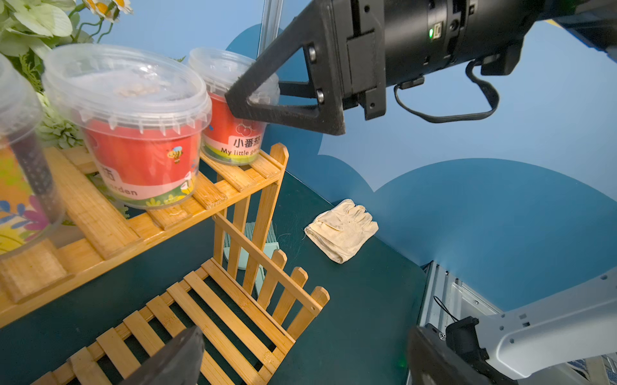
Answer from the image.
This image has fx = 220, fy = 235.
What's the lateral misalignment of the container at column 136, row 99 relative to the jaws?
Answer: 8.1 cm to the left
How far is it, along the gripper's heading, from the fingertips to the container at column 136, row 99?
Answer: 5.3 cm
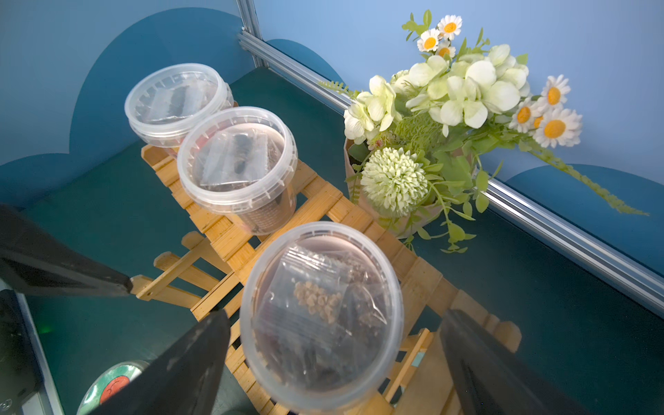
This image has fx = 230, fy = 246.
What's the lateral misalignment of the lid at column 321, row 310 relative to the jaws?
Answer: 0.5 cm to the left
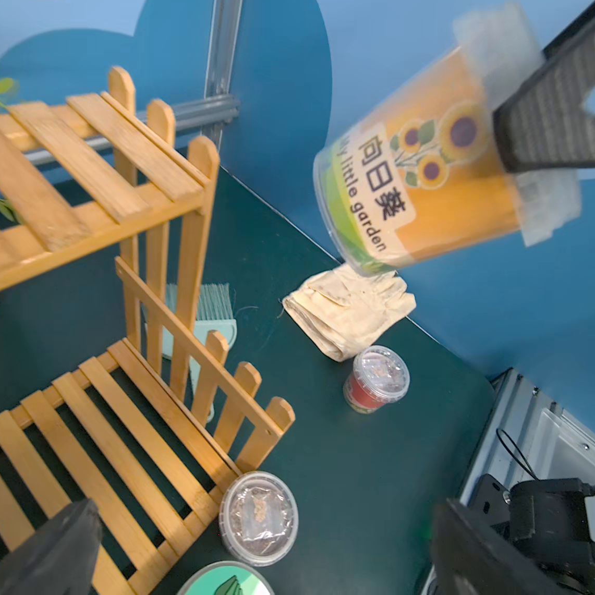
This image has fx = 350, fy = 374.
What's the lateral misalignment of the yellow container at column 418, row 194 relative to the jaws?
Answer: 5.0 cm to the right
